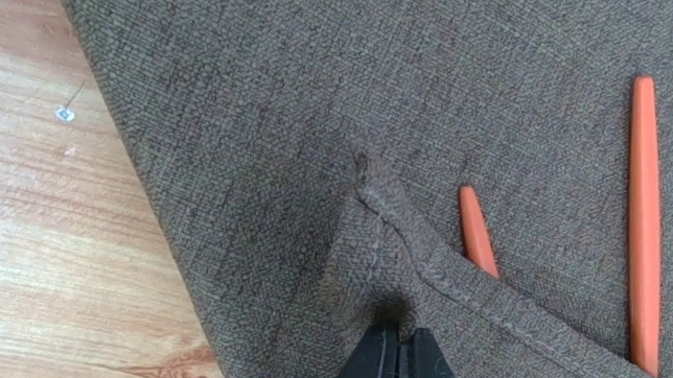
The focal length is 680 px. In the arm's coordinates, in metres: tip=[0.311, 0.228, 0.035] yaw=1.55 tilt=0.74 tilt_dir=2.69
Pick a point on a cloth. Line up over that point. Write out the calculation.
Cloth: pixel (365, 52)
Spot straight below the gripper: (366, 322)
Error right in the picture ≈ -0.001 m
Error up in the picture ≈ 0.063 m
Picture right, in the arm's axes = (cos(yaw), sin(yaw)) = (cos(1.55), sin(1.55)) = (0.021, 1.000)
Picture up, in the arm's axes = (-sin(yaw), cos(yaw)) = (-1.000, 0.021)
Move = error right × picture right + error up × picture up = -0.001 × (0.021, 1.000) + 0.063 × (-1.000, 0.021) = (-0.063, 0.000) m
New position = tip + move = (0.311, 0.228) + (-0.063, 0.000) = (0.248, 0.228) m
Distance to move = √((-0.063)² + 0.000²) = 0.063 m
Lined up already (within 0.02 m)? 0.063 ≥ 0.02, so no
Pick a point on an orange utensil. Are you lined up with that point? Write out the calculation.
Orange utensil: pixel (643, 148)
Spot straight below the gripper: (366, 322)
Error right in the picture ≈ 0.073 m
Error up in the picture ≈ 0.041 m
Picture right, in the arm's axes = (cos(yaw), sin(yaw)) = (cos(1.55), sin(1.55)) = (0.021, 1.000)
Picture up, in the arm's axes = (-sin(yaw), cos(yaw)) = (-1.000, 0.021)
Move = error right × picture right + error up × picture up = 0.073 × (0.021, 1.000) + 0.041 × (-1.000, 0.021) = (-0.039, 0.074) m
New position = tip + move = (0.311, 0.228) + (-0.039, 0.074) = (0.272, 0.302) m
Distance to move = √((-0.039)² + 0.074²) = 0.084 m
Lined up (within 0.02 m)? 0.084 ≥ 0.02, so no
